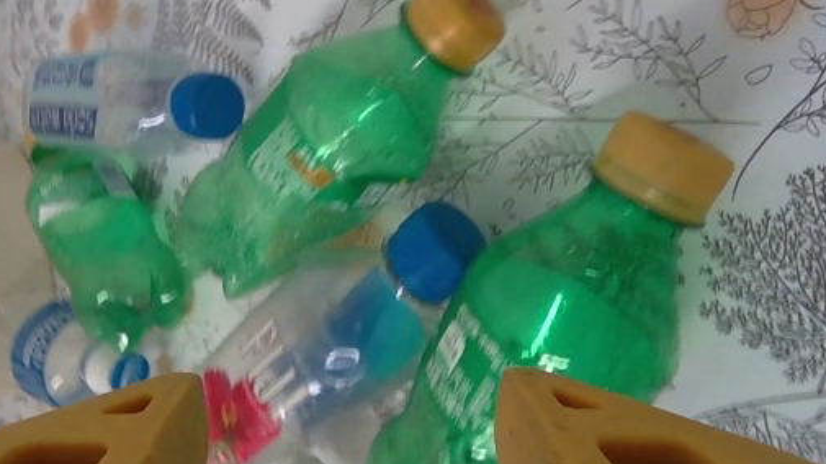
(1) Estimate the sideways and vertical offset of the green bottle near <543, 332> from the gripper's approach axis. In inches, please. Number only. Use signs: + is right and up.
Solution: 1.9, -1.4
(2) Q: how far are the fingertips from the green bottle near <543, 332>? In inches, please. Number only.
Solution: 3.3
